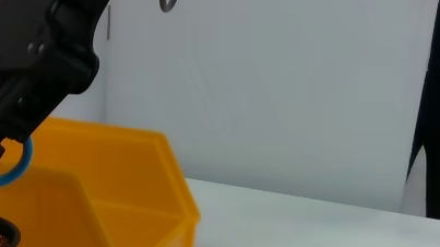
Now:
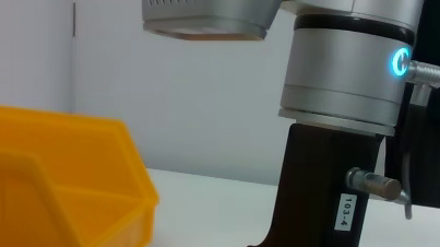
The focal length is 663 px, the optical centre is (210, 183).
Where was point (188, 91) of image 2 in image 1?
[224, 99]
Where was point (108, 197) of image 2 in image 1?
[147, 213]
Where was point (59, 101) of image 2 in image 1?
[92, 108]
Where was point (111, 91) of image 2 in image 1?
[145, 99]
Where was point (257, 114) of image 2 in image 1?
[295, 124]
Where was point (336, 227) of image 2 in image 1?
moved
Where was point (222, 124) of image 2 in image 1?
[259, 134]
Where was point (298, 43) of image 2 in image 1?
moved
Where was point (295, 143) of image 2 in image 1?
moved
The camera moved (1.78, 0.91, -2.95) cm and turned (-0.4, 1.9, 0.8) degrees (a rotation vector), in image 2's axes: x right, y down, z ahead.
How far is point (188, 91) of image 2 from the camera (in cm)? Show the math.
In image 1: (224, 99)
Lens distortion: small
With the camera's turn undone = (224, 99) rotated by (0.4, -1.9, -0.8) degrees = (201, 94)
Disparity in x = 201 - 188 = 13 px
Pixels from centre = 201 - 210 = -9 px
Depth = (focal length * move right - pixels from centre * move ahead) / disparity = (663 * 1.78 - (-9) * (-2.95)) / 13 = (1180.14 - 26.55) / 13 = 1153.59 / 13 = 88.7 cm
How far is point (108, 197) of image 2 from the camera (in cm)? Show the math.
In image 1: (147, 213)
Lens distortion: small
With the camera's turn undone = (147, 213) rotated by (0.4, -1.9, -0.8) degrees = (125, 209)
Disparity in x = 125 - 108 = 17 px
Pixels from centre = 125 - 210 = -85 px
Depth = (focal length * move right - pixels from centre * move ahead) / disparity = (663 * 1.78 - (-85) * (-2.95)) / 17 = (1180.14 - 250.75) / 17 = 929.39 / 17 = 54.7 cm
